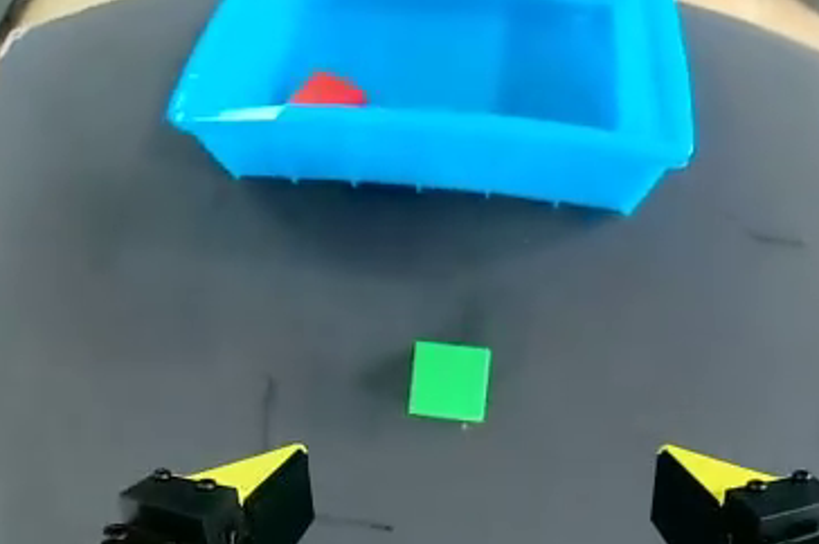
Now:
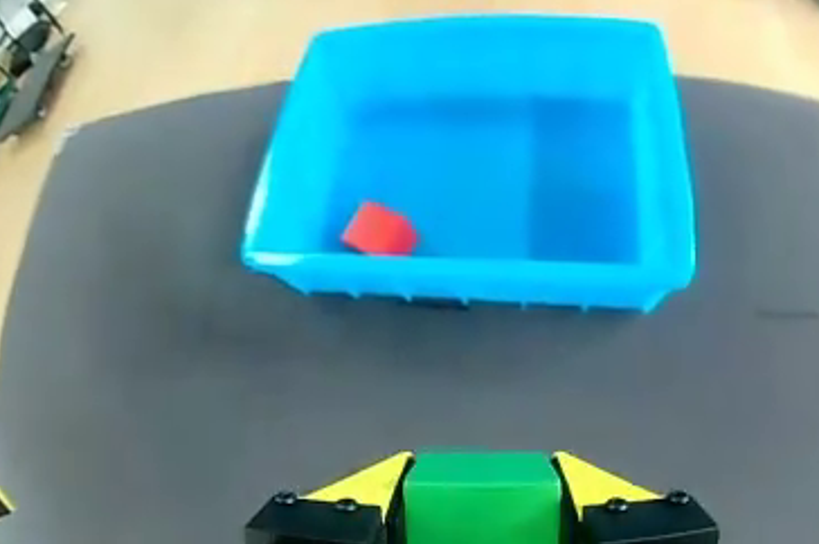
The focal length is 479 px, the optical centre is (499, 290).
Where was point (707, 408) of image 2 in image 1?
[690, 328]
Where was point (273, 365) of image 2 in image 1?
[192, 258]
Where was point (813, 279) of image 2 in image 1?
[800, 207]
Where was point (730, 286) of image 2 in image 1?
[714, 200]
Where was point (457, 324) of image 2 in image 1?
[407, 213]
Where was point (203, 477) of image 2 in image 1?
[106, 392]
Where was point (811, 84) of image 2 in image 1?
hidden
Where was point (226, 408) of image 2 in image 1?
[136, 309]
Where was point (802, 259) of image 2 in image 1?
[789, 185]
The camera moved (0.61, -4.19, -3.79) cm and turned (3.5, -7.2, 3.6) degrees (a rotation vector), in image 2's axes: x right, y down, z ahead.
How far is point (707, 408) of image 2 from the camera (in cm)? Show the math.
In image 1: (690, 328)
Lens distortion: too large to triangulate
Depth by eye: about 24.9 cm
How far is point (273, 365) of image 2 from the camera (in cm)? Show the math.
In image 1: (192, 258)
Lens distortion: too large to triangulate
Depth by eye: about 28.1 cm
